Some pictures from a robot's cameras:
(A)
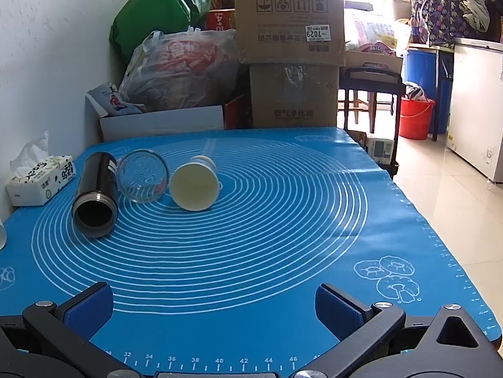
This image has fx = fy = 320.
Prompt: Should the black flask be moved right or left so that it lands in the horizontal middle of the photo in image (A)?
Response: Right

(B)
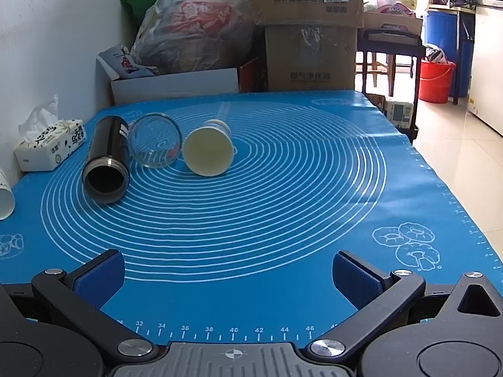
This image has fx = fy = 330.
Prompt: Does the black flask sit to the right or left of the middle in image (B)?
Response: Left

